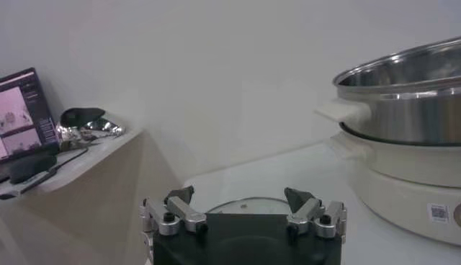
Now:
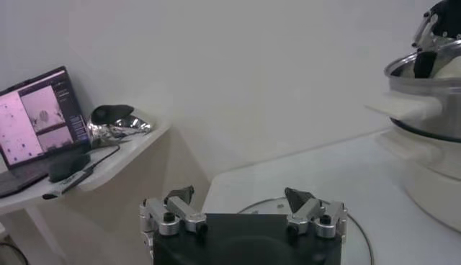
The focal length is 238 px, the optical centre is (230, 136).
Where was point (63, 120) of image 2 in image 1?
[30, 122]
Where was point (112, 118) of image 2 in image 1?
[83, 121]
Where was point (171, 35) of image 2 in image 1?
[144, 41]
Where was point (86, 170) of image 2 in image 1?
[50, 171]
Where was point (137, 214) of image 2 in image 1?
[108, 218]
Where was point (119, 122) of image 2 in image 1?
[90, 124]
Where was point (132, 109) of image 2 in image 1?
[103, 112]
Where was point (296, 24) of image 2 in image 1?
[263, 34]
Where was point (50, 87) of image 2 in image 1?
[17, 88]
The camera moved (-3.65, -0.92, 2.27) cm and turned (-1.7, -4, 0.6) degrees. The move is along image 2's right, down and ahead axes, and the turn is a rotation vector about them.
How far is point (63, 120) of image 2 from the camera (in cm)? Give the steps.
Same point in image 1: (30, 122)
Lens distortion: small
Corrected for the turn = (30, 122) rotated by (1.7, 4, -0.6) degrees = (56, 118)
Shift in x = 56 − 63 = -7 px, too small to triangulate
Depth by eye ≈ 71.8 cm
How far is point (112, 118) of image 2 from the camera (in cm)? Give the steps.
Same point in image 1: (83, 121)
Lens distortion: small
Corrected for the turn = (83, 121) rotated by (1.7, 4, -0.6) degrees = (105, 116)
Shift in x = 105 − 112 = -7 px, too small to triangulate
Depth by eye ≈ 66.2 cm
